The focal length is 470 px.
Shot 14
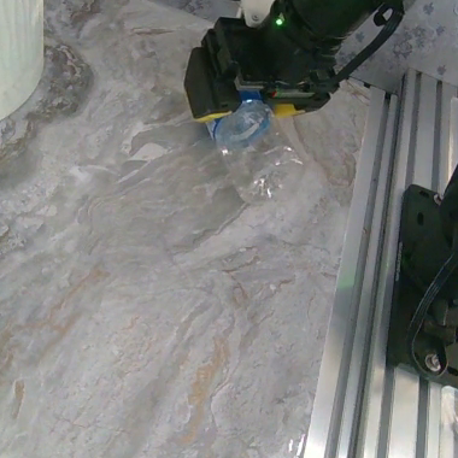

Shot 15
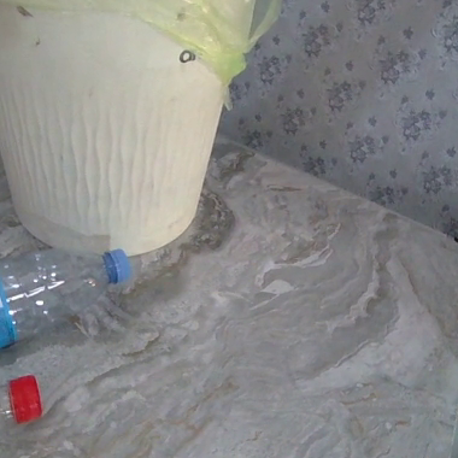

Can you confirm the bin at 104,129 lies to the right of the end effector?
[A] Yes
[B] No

B

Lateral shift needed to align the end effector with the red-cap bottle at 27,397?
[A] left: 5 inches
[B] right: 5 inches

A

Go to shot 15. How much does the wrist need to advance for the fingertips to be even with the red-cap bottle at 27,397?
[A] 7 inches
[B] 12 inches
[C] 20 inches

A

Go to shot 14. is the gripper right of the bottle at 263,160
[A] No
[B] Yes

A

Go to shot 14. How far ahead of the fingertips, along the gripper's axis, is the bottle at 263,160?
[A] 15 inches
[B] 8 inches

A

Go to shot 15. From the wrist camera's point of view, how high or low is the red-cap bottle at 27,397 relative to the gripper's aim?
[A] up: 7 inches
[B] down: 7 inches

B

